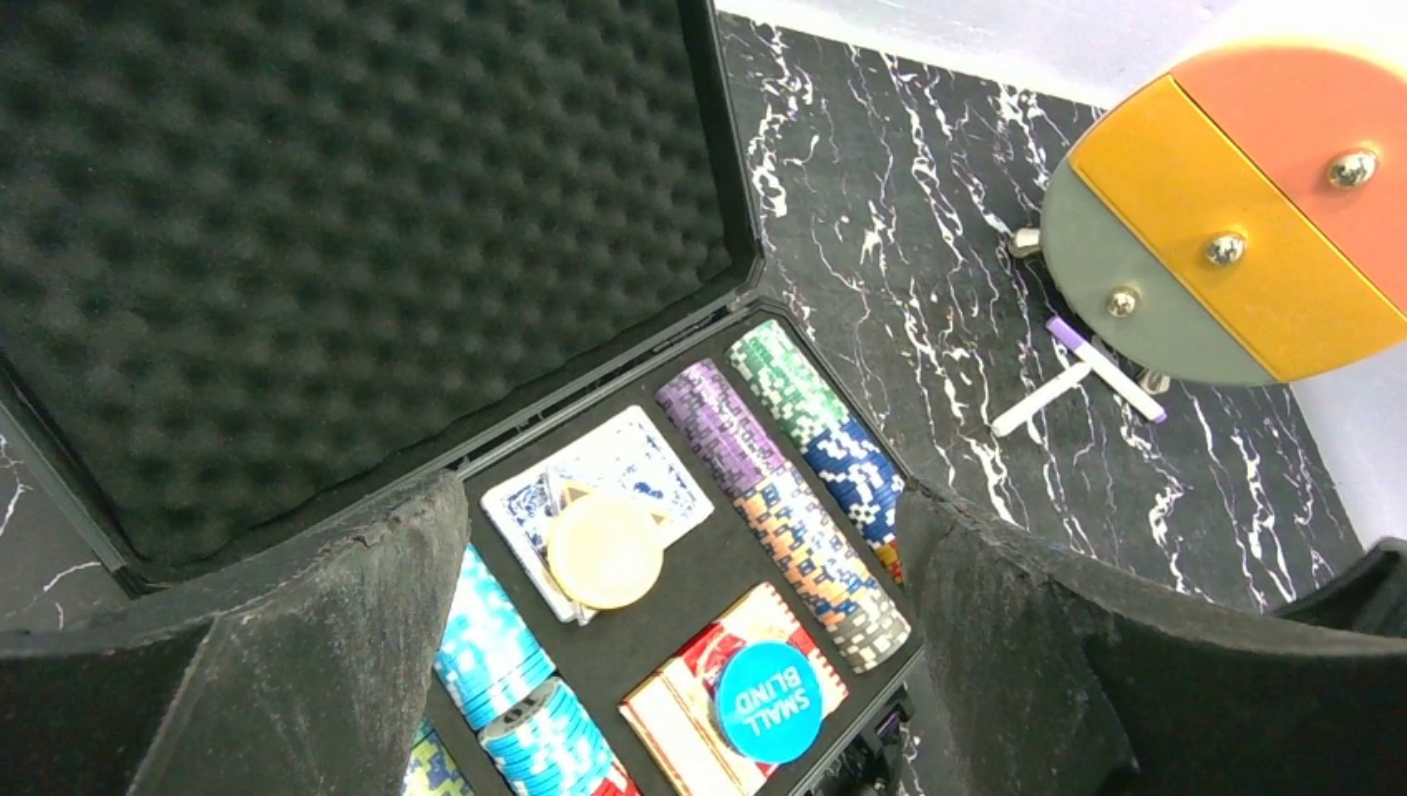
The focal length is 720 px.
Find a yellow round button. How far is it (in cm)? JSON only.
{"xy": [603, 534], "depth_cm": 30.9}
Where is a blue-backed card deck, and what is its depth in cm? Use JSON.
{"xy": [623, 460], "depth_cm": 34.3}
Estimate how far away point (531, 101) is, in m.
0.330
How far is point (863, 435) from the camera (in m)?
0.390
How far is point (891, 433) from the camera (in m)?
0.483
